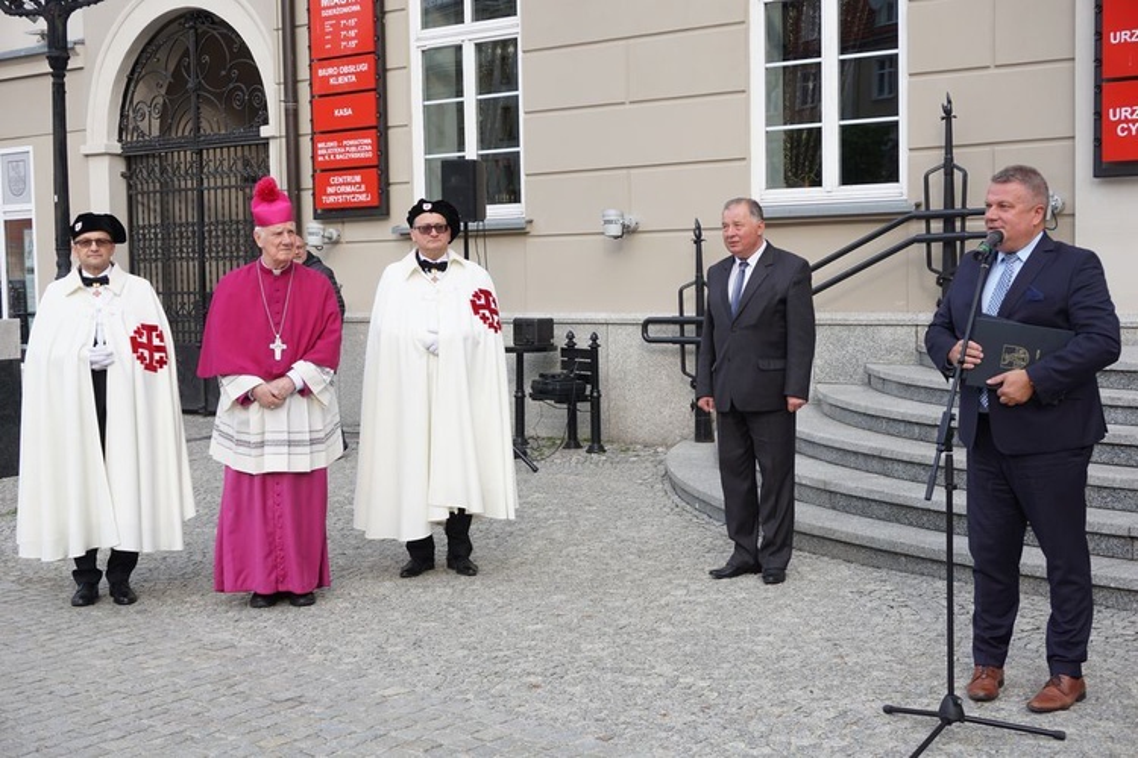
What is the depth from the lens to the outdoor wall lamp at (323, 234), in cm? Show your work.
Edges: (305, 234), (340, 234)
Real span across the line of sight ≈ 33.5 cm
Span in the image = 340 - 305 = 35 px
Focal length ≈ 1380 px
Distance = focal length · real span / span in the image = 1380 · 33.5 / 35 = 1320.9 cm
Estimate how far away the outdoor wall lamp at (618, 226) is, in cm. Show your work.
Edges: (601, 224), (639, 224)
Real span across the line of sight ≈ 31.2 cm
Span in the image = 639 - 601 = 38 px
Distance = focal length · real span / span in the image = 1380 · 31.2 / 38 = 1133.1 cm
